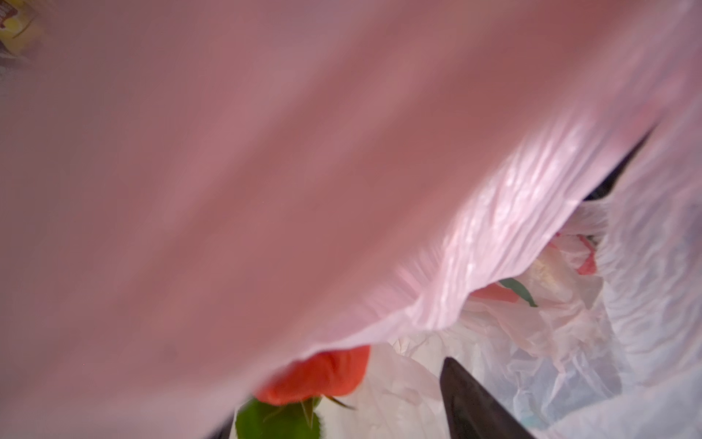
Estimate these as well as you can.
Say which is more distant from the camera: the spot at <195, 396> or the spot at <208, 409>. The spot at <195, 396>
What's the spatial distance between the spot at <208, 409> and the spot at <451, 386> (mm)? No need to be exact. 78 mm
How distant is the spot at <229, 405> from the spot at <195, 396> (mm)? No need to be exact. 90 mm
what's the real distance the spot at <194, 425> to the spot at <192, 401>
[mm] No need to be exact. 109 mm
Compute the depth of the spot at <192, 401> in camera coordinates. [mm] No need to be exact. 149 mm
